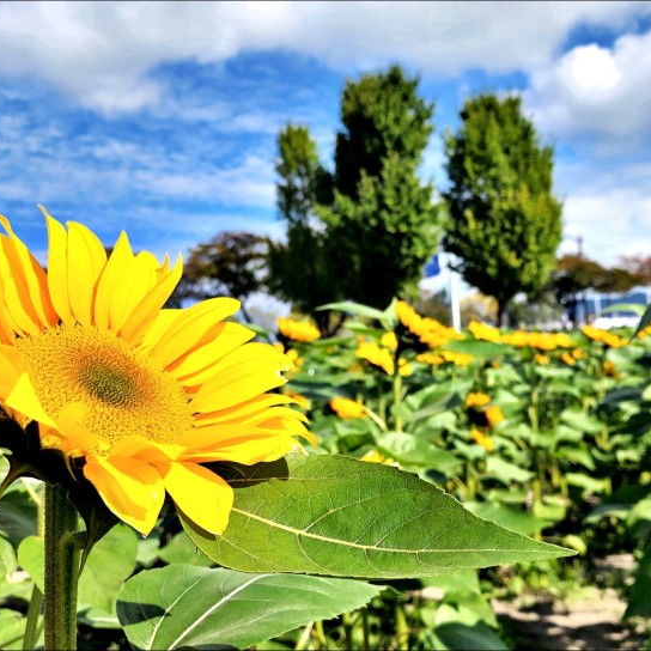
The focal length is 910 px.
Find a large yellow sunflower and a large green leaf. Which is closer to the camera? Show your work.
Large yellow sunflower: pixel (110, 364), depth ≈ 44.6 cm
Large green leaf: pixel (356, 523), depth ≈ 39.9 cm
Compare the depths: 39.9 < 44.6
Answer: large green leaf
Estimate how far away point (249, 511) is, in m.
0.42
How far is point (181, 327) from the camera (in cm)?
46.3
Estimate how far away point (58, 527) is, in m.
0.42
